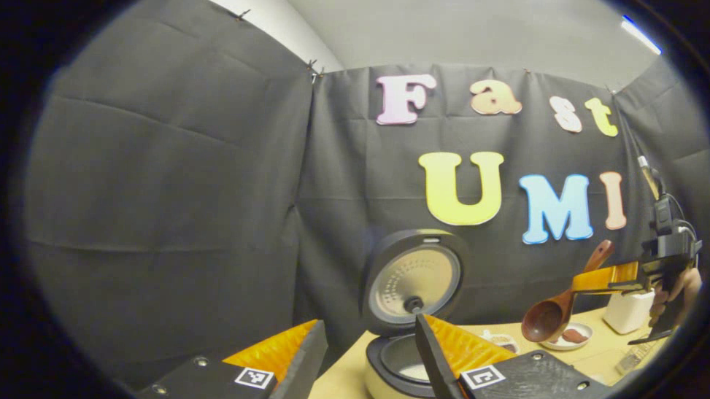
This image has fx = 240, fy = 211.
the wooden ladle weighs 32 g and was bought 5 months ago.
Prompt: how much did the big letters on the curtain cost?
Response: can't tell from the photo.

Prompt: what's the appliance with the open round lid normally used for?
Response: it looks like a rice cooker, which is normally used for cooking rice.

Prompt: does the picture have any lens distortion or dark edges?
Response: yes, it has a wide fisheye look with dark, rounded corners.

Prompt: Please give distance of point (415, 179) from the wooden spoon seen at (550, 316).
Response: 75.0cm

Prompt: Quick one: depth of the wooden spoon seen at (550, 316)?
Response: 26.8cm

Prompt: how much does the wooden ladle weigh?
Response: the wooden ladle weighs 32 g.

